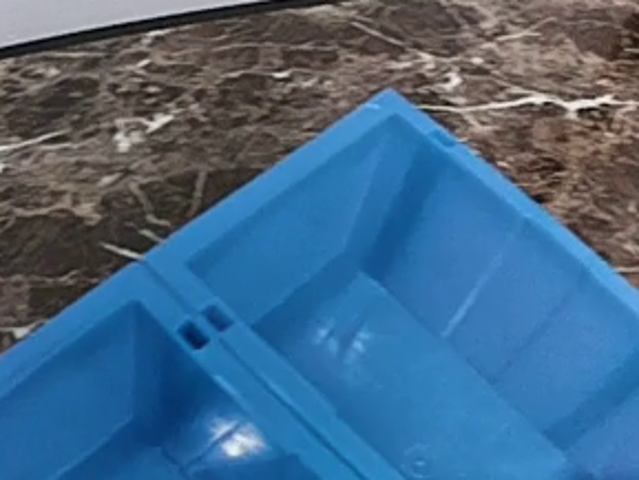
Which has more distance from the camera: the spot at (3, 180) or the spot at (116, 478)?
The spot at (3, 180)
What distance separates the spot at (208, 74) from the camera?
19.6 in
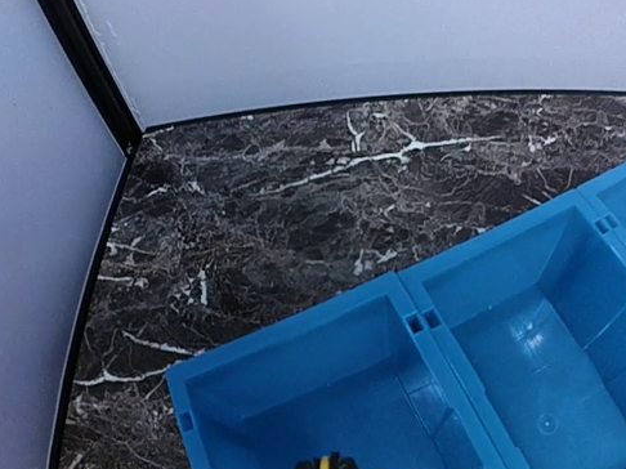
Which has more distance from the camera: the spot at (492, 451) or the spot at (559, 315)?
The spot at (559, 315)
What distance separates the spot at (224, 177) from the camera?
19.5 in
